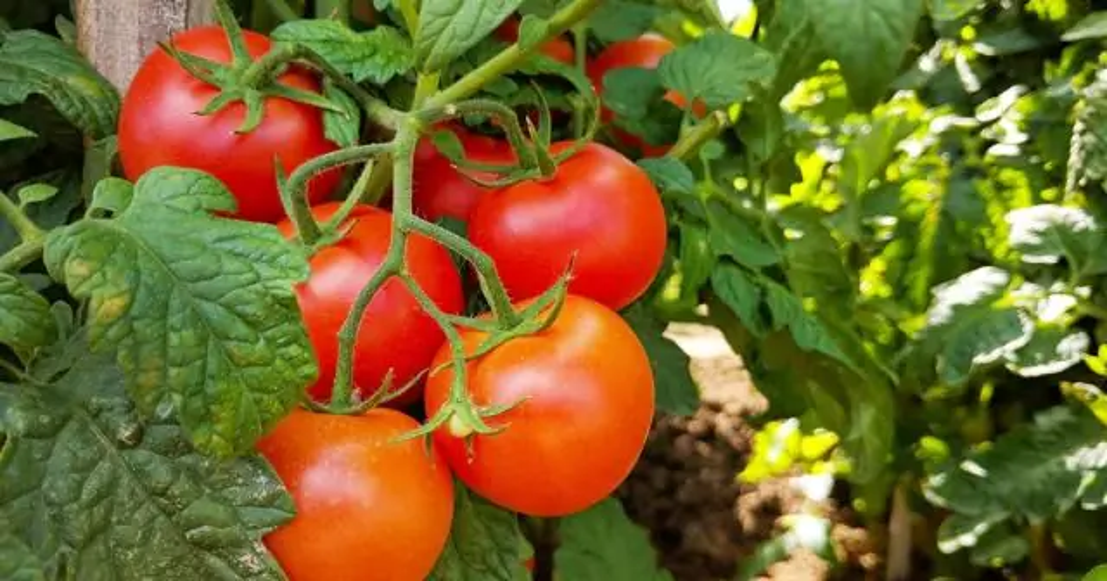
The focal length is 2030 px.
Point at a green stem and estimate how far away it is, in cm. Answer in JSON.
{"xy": [320, 64], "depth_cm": 65.6}
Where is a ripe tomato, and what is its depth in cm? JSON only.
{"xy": [554, 414], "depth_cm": 60.7}
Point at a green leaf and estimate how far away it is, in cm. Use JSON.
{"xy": [194, 306], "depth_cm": 57.9}
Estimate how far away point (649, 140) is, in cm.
80.2
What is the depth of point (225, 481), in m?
0.596
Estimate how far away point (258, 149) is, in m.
0.648
